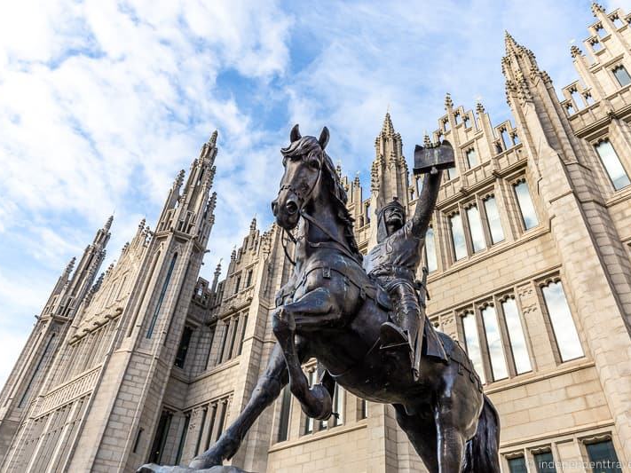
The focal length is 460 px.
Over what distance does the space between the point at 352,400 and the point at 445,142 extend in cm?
1158

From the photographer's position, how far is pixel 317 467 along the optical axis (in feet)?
45.2

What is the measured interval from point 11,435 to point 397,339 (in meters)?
29.8

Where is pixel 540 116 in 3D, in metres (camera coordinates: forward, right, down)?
(14.40, 7.25, -3.85)

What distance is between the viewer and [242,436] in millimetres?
3194

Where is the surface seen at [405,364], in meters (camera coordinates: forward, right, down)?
(3.45, 0.68, 0.97)

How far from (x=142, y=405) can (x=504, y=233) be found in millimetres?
14881

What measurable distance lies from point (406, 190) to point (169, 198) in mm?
14451

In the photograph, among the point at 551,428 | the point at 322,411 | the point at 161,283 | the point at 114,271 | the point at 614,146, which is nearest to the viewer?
the point at 322,411

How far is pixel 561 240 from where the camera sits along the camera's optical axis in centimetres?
1127

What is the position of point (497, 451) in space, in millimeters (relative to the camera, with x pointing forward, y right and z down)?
(4236, 1715, 2023)

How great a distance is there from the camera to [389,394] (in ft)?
12.0

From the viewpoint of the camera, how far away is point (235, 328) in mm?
22436

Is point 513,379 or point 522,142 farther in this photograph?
point 522,142

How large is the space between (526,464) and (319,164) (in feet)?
30.9

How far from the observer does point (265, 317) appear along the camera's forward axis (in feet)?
64.0

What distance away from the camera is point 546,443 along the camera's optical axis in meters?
9.73

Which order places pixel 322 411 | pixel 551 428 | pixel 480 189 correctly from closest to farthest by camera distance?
pixel 322 411 < pixel 551 428 < pixel 480 189

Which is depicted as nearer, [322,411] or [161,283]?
[322,411]

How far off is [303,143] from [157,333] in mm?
18760

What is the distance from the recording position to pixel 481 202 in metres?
15.7

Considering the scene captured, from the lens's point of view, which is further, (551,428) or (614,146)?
(614,146)

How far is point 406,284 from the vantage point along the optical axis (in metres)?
4.02
